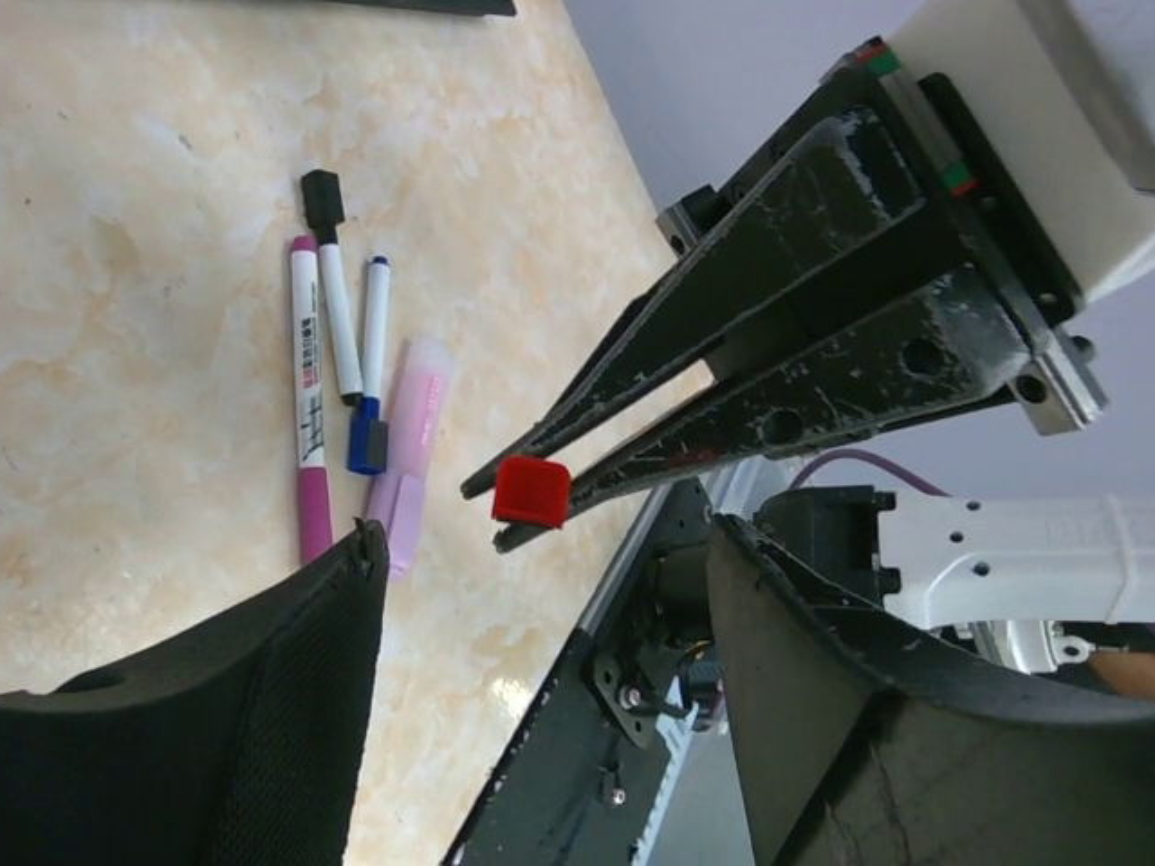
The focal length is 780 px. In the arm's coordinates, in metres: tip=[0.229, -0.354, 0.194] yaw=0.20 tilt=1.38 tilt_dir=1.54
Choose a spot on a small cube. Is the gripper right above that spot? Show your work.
Small cube: pixel (531, 497)
Going straight down, the gripper lands at: (126, 625)
Error right in the picture ≈ -0.010 m, ignoring height (the point only appears right of the landing spot because of the viewpoint)
Error up in the picture ≈ 0.004 m
Picture right, in the arm's axes = (cos(yaw), sin(yaw)) = (cos(0.20), sin(0.20)) = (0.980, 0.199)
Picture up, in the arm's axes = (-sin(yaw), cos(yaw)) = (-0.199, 0.980)
Move = error right · picture right + error up · picture up = -0.010 · (0.980, 0.199) + 0.004 · (-0.199, 0.980) = (-0.011, 0.002) m
Goal = tip + move = (0.229, -0.354) + (-0.011, 0.002) = (0.218, -0.352) m
Length of the move = √((-0.011)² + 0.002²) = 0.011 m
Lined up (within 0.02 m)? 0.011 < 0.02, so yes
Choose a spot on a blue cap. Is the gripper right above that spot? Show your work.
Blue cap: pixel (367, 428)
Going straight down, the gripper lands at: (126, 625)
Error right in the picture ≈ 0.077 m
Error up in the picture ≈ 0.094 m
Picture right, in the arm's axes = (cos(yaw), sin(yaw)) = (cos(0.20), sin(0.20)) = (0.980, 0.199)
Picture up, in the arm's axes = (-sin(yaw), cos(yaw)) = (-0.199, 0.980)
Move = error right · picture right + error up · picture up = 0.077 · (0.980, 0.199) + 0.094 · (-0.199, 0.980) = (0.057, 0.107) m
Goal = tip + move = (0.229, -0.354) + (0.057, 0.107) = (0.286, -0.247) m
Length of the move = √(0.057² + 0.107²) = 0.121 m
Lined up (within 0.02 m)? 0.121 ≥ 0.02, so no
